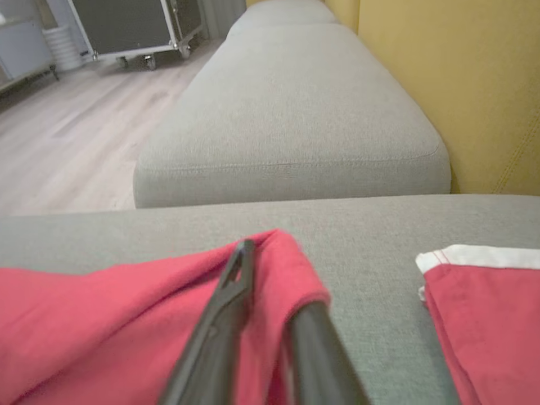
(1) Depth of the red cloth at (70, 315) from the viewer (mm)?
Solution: 123 mm
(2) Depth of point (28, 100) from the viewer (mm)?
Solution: 2043 mm
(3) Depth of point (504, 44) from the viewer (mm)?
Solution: 376 mm
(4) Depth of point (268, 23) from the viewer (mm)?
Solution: 1364 mm
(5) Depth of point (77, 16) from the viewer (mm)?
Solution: 2021 mm
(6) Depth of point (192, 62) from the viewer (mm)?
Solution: 2315 mm
